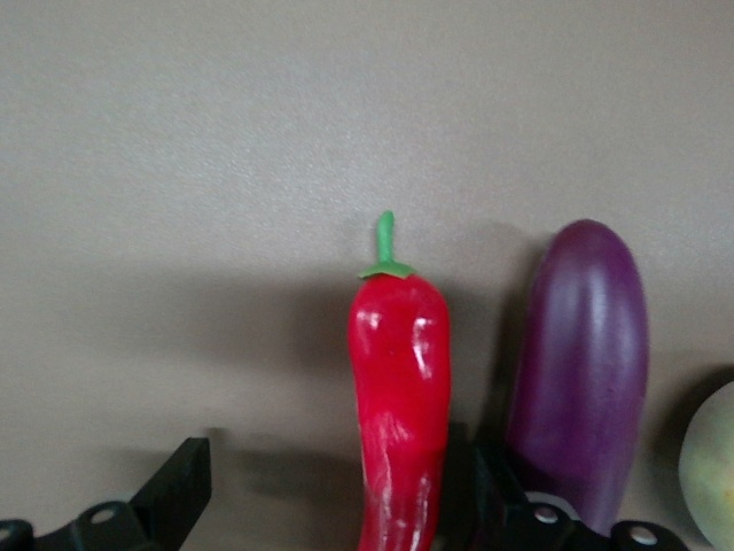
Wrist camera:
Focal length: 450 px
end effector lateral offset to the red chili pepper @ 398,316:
right by 1.9 centimetres
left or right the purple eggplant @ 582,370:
right
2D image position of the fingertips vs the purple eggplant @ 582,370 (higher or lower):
lower
